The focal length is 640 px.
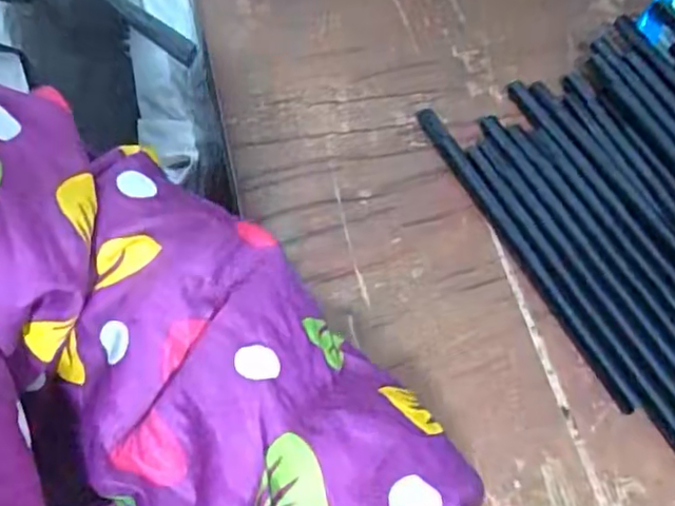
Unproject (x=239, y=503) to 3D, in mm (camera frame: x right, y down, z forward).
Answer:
(-31, 80, 206)

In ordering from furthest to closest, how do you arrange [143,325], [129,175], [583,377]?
[583,377] > [129,175] > [143,325]

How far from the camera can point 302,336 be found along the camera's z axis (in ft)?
0.830

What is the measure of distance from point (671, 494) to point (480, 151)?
23.7cm

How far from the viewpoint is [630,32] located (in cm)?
49.5

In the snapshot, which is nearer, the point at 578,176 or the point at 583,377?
the point at 583,377

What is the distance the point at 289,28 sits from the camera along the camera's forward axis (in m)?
0.481

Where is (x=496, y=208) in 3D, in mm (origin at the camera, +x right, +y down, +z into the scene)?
(104, -29, 423)

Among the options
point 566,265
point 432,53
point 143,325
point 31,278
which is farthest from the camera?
point 432,53

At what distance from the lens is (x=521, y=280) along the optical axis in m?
0.397

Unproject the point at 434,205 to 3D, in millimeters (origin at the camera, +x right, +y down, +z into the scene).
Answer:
(63, -31, 421)

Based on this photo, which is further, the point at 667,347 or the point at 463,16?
the point at 463,16

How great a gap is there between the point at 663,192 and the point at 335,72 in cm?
24.1

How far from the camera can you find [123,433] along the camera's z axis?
23.7 cm

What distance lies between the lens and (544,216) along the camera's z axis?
0.427 meters

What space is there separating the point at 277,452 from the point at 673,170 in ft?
1.217

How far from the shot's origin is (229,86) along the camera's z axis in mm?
458

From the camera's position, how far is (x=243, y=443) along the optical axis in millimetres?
209

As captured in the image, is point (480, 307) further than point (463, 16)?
No

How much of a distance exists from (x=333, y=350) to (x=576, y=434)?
16.6 centimetres

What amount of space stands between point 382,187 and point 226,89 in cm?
13.5

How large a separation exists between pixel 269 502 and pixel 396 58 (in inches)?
14.15

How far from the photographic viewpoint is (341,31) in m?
0.487
